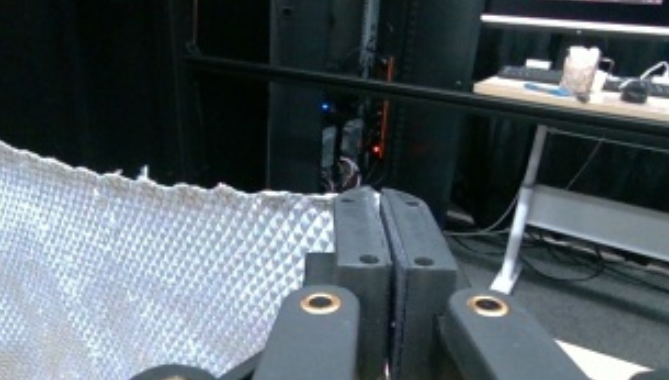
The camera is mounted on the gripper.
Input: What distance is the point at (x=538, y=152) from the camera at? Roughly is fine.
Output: about 150 cm
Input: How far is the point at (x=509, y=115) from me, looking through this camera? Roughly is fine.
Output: about 99 cm
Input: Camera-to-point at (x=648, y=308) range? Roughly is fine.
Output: about 158 cm
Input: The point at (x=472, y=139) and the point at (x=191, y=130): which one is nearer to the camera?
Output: the point at (x=191, y=130)
